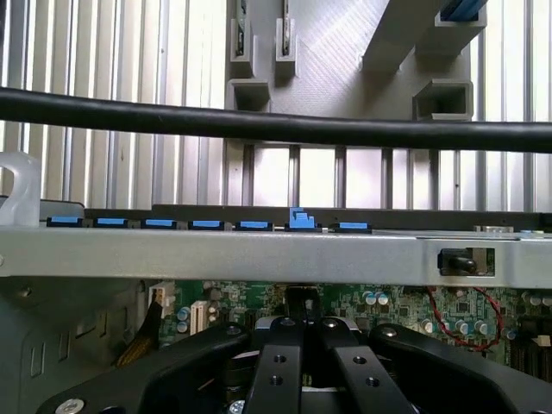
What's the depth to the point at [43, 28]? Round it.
30 centimetres
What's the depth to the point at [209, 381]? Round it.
10 centimetres
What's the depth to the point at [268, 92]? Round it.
26 centimetres
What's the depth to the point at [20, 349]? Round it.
14 centimetres
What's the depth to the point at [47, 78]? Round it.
29 centimetres
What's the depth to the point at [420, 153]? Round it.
29 centimetres
